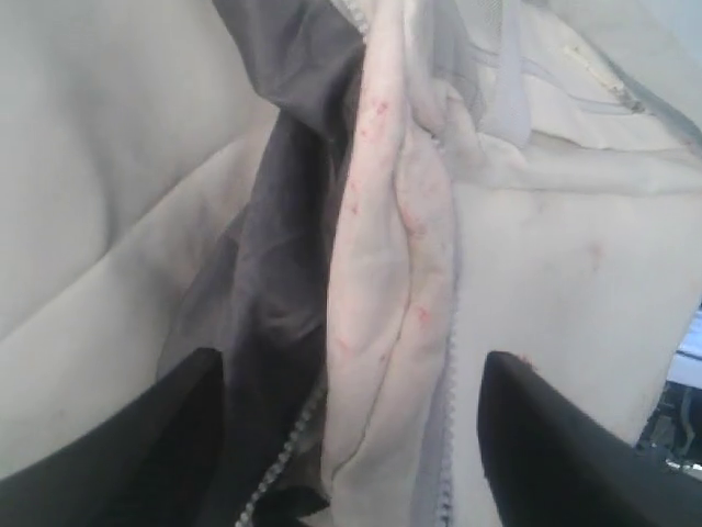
### Distance from camera to the point at column 589, row 314: does it exceed 20 cm? Answer yes or no.
Yes

### In this picture, how far from the camera is the point at column 428, row 234? [cm]
12.9 cm

### Say whether the point at column 310, row 167 sits closer to the lens than the point at column 392, row 94 does. Answer yes or no.
No

### Figure out whether the point at column 445, row 190 or the point at column 163, row 291 is nearer the camera.
The point at column 445, row 190

### At what distance from the camera does the point at column 68, row 87 appear? [cm]
15.5 cm

### How far is the point at column 428, row 234 located from the point at column 163, row 291? [cm]
9.1 cm

